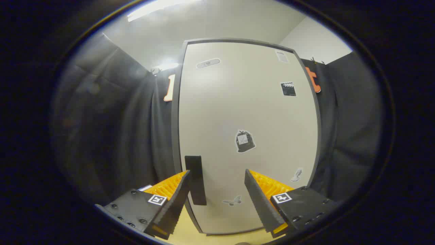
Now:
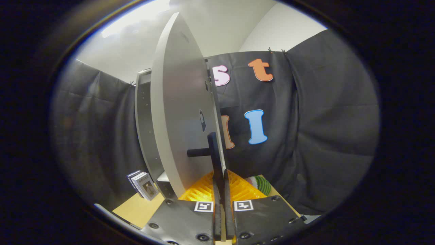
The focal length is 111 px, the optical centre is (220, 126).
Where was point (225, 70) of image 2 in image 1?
hidden
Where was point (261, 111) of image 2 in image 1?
hidden
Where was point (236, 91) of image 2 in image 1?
hidden
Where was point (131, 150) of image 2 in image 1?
[141, 153]
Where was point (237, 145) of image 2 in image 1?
hidden
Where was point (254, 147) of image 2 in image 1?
hidden
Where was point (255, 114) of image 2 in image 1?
hidden
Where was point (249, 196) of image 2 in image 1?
on the gripper
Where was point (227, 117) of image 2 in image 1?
hidden
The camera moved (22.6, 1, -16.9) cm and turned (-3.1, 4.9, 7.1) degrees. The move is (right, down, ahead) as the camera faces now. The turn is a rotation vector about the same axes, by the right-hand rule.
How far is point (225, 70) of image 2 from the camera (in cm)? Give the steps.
Same point in image 1: hidden, so can't triangulate
Estimated depth: about 80.6 cm
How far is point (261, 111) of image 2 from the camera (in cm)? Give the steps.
Same point in image 1: hidden, so can't triangulate
Estimated depth: about 78.6 cm
